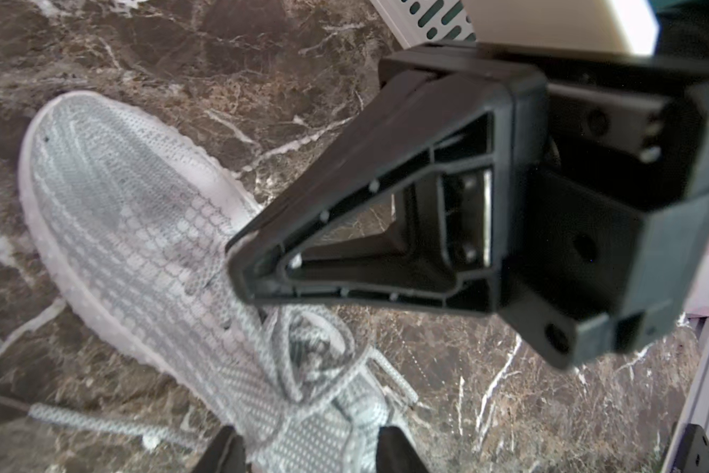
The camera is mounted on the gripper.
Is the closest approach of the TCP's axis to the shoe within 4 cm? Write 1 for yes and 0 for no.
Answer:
0
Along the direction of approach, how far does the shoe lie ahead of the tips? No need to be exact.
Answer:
Still 9 cm.
